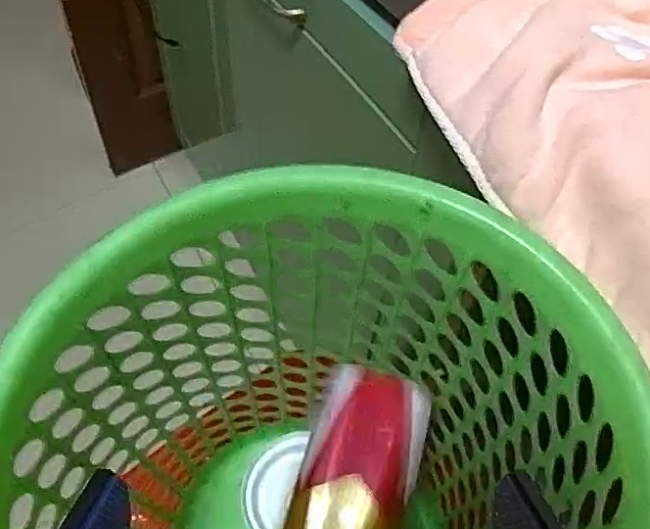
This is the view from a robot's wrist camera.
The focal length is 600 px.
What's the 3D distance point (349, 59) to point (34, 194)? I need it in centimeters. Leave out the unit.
99.5

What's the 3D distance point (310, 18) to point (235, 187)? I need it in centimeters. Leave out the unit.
23.8

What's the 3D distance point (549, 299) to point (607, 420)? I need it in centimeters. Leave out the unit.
5.6

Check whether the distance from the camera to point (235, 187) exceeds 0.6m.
no

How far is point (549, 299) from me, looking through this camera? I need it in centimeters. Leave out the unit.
23.8

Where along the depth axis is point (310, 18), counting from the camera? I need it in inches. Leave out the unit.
17.0

